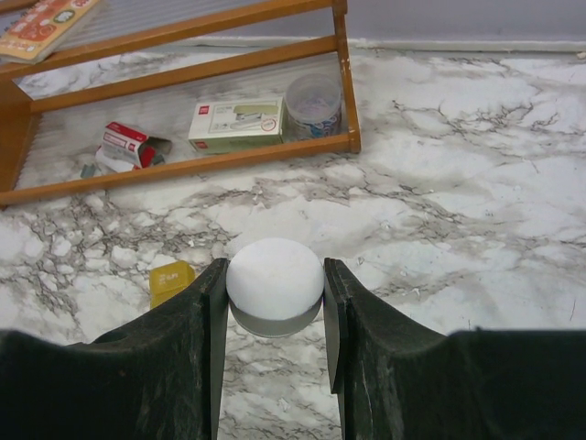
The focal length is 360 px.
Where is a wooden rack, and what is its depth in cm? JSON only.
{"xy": [21, 112], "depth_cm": 52.7}
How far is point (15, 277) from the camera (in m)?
0.428
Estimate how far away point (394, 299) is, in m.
0.324
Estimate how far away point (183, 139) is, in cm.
47.2
